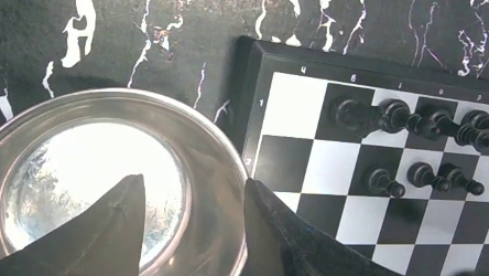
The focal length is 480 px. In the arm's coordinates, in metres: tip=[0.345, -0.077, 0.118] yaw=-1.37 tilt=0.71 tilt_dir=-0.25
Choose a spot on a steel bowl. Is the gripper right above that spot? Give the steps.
Steel bowl: pixel (99, 136)
Going straight down, the gripper lands at: (132, 124)
Offset right in the picture ≈ -0.014 m
Offset up in the picture ≈ -0.007 m
Picture right, in the arm's axes = (cos(yaw), sin(yaw)) = (cos(-1.37), sin(-1.37)) = (0.199, -0.980)
Picture up, in the arm's axes = (-sin(yaw), cos(yaw)) = (0.980, 0.199)
Move = offset right * picture right + offset up * picture up = -0.014 * (0.199, -0.980) + (-0.007) * (0.980, 0.199) = (-0.010, 0.012) m
Target = tip + move = (0.345, -0.077) + (-0.010, 0.012) = (0.335, -0.065) m
Distance to move = sqrt((-0.010)^2 + 0.012^2) = 0.016 m
Lined up (within 0.02 m)? 0.016 < 0.02, so yes
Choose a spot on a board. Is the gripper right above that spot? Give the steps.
Board: pixel (430, 233)
Going straight down, the gripper lands at: (132, 124)
Offset right in the picture ≈ 0.193 m
Offset up in the picture ≈ -0.087 m
Picture right, in the arm's axes = (cos(yaw), sin(yaw)) = (cos(-1.37), sin(-1.37)) = (0.199, -0.980)
Picture up, in the arm's axes = (-sin(yaw), cos(yaw)) = (0.980, 0.199)
Move = offset right * picture right + offset up * picture up = 0.193 * (0.199, -0.980) + (-0.087) * (0.980, 0.199) = (-0.047, -0.206) m
Target = tip + move = (0.345, -0.077) + (-0.047, -0.206) = (0.298, -0.283) m
Distance to move = sqrt((-0.047)^2 + (-0.206)^2) = 0.211 m
Lined up (within 0.02 m)? 0.211 >= 0.02, so no
